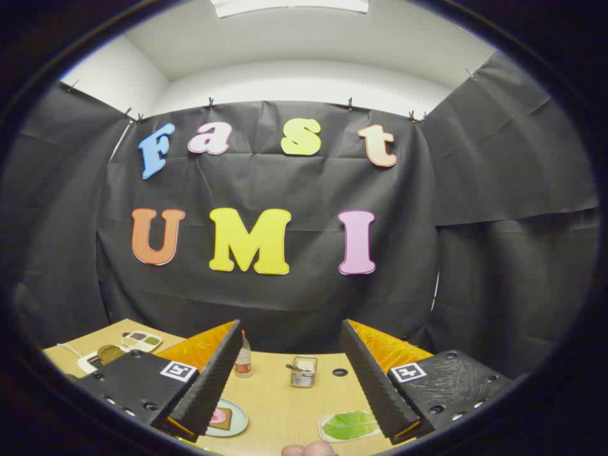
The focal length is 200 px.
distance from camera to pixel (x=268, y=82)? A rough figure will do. about 968 mm
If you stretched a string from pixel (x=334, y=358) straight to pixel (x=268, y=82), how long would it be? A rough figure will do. about 1756 mm
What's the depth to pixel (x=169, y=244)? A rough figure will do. about 823 mm
